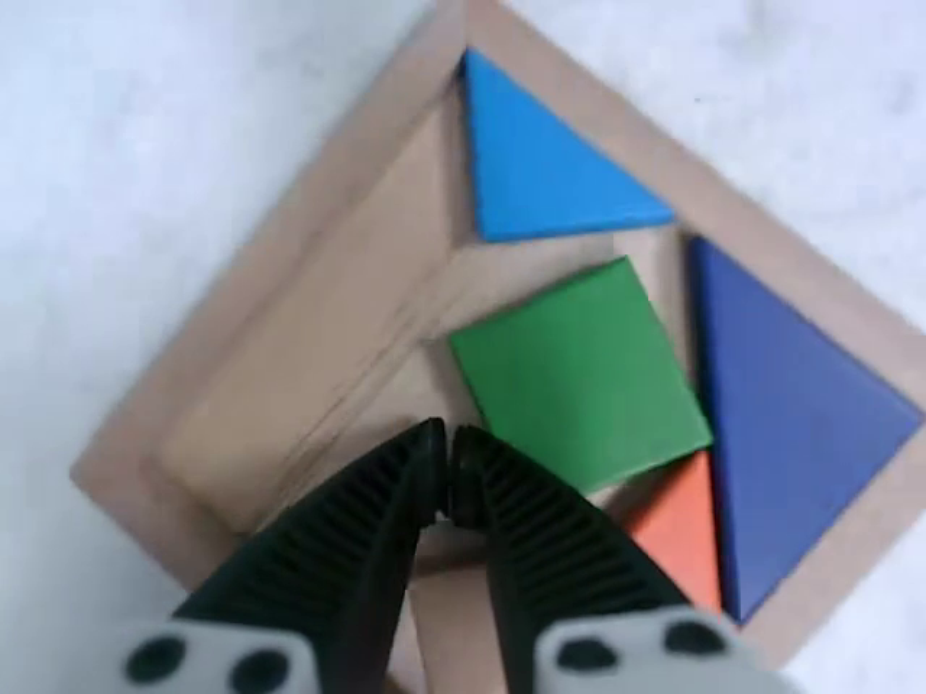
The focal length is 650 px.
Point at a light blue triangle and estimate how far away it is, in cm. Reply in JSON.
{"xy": [541, 181], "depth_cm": 12.1}
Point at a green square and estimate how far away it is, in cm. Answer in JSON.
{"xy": [573, 375], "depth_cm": 12.2}
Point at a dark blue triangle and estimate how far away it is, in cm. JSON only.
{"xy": [808, 425], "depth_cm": 11.9}
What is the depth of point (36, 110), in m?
0.133
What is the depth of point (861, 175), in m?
0.126
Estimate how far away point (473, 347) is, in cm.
12.3
